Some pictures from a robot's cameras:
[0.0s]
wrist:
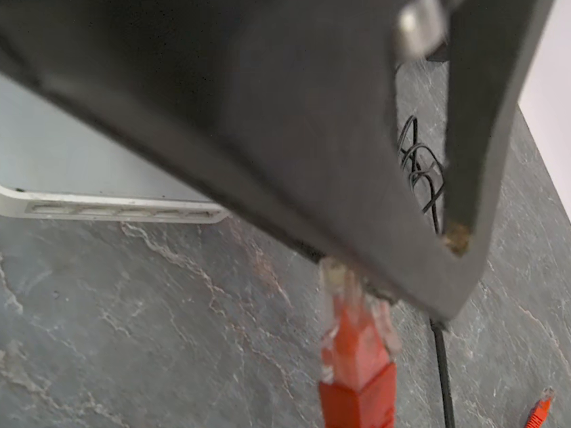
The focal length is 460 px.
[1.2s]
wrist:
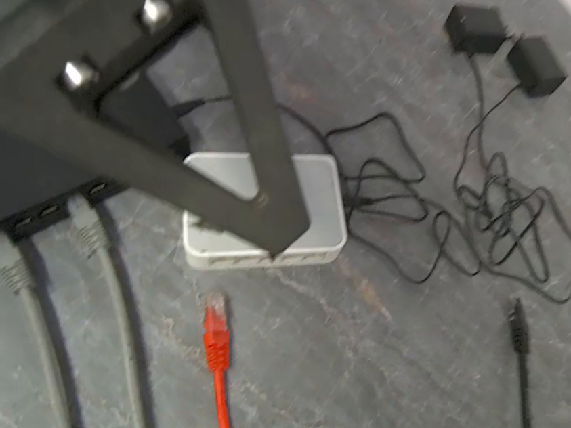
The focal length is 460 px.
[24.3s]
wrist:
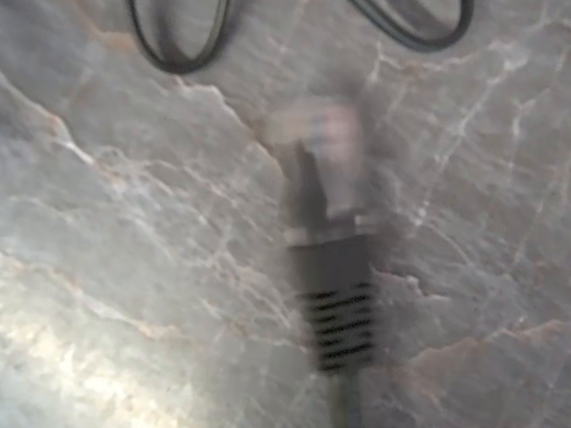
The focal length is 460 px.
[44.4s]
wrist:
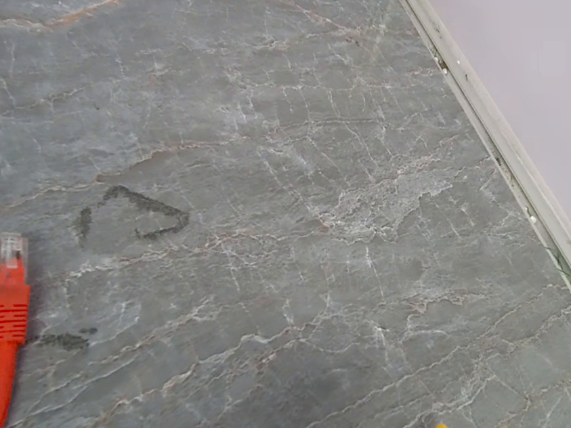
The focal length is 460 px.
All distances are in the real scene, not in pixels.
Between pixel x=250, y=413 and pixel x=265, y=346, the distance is 1 in.
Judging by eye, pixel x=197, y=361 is 8 in from the camera.
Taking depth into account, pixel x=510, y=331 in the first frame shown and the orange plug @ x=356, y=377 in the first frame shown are 14 in apart.
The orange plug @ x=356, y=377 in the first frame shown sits 3 in from the camera.
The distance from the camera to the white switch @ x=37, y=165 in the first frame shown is 7 in.
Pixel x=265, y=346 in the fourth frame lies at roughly 8 in from the camera.
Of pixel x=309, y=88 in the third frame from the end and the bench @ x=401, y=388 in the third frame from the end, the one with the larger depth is pixel x=309, y=88 in the third frame from the end.
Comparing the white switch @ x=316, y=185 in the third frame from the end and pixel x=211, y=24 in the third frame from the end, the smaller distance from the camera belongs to pixel x=211, y=24 in the third frame from the end.
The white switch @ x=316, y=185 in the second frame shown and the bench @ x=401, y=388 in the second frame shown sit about 6 in from each other.
